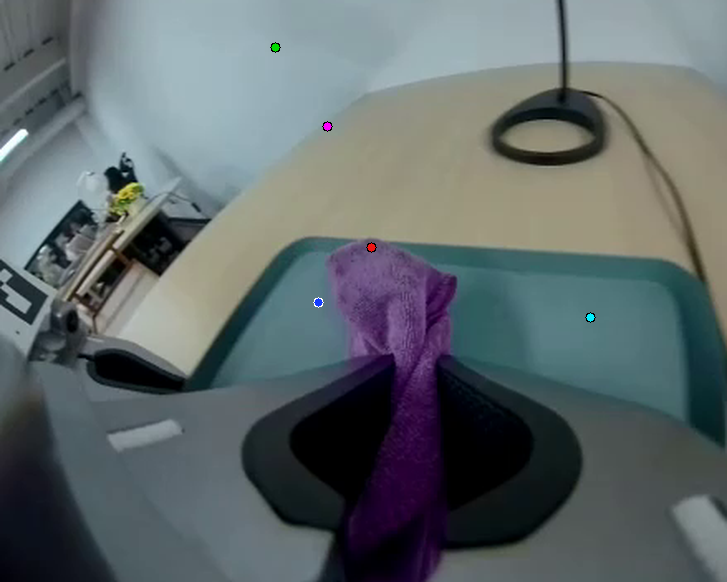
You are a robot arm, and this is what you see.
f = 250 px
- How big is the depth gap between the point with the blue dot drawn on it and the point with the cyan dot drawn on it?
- 0.102m
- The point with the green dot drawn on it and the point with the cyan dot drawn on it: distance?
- 1.111m
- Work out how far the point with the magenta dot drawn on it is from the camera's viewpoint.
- 0.523m
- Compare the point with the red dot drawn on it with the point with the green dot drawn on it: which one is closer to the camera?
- The point with the red dot drawn on it
